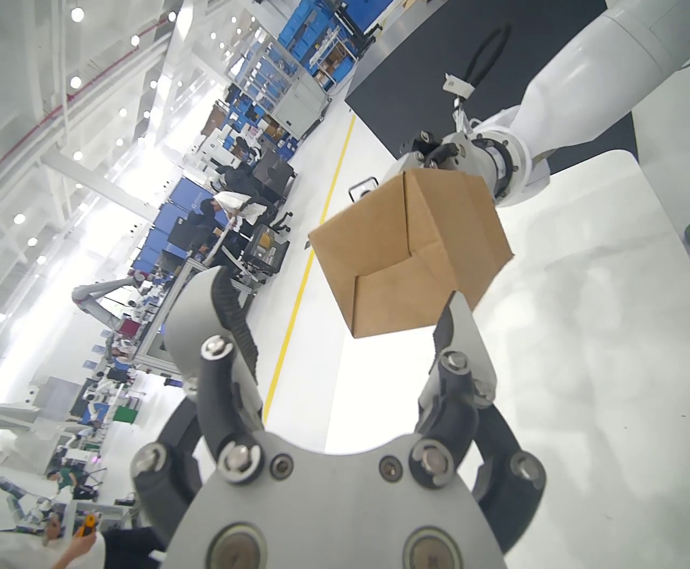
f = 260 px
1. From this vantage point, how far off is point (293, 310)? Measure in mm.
It's roughly 2366 millimetres from the lens.
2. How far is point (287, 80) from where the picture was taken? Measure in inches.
Looks like 189.5 inches.
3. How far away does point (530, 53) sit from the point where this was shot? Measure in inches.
Point (530, 53) sits about 26.1 inches away.
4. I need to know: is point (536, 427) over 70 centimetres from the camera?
no
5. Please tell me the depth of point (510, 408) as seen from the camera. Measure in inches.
Maybe 13.7 inches.
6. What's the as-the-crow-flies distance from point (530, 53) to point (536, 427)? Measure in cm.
I get 96.3 centimetres.
